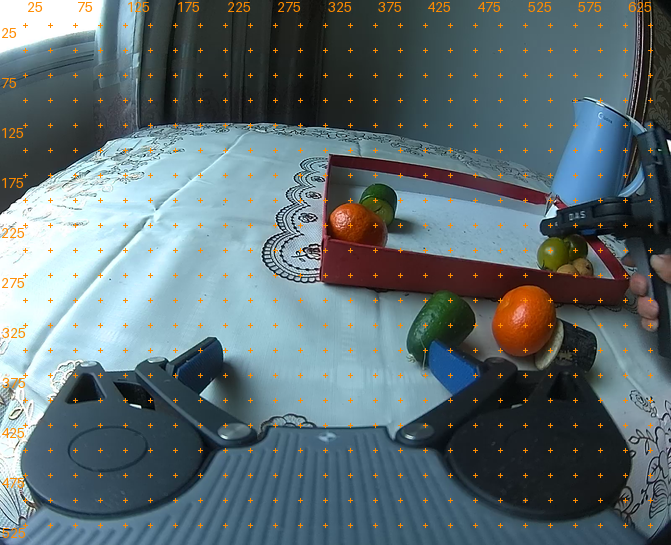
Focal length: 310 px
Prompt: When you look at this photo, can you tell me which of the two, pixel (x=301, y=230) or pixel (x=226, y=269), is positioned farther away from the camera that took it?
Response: pixel (x=301, y=230)

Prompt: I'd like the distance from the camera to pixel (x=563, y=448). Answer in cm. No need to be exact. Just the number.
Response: 4

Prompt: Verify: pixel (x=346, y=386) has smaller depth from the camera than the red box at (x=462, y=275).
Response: yes

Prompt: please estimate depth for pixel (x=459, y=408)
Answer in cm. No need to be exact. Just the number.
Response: 7

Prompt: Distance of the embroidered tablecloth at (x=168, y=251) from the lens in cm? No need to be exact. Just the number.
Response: 21

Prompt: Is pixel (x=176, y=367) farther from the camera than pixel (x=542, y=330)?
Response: no

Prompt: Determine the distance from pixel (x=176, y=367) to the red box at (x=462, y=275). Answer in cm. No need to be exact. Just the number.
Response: 17

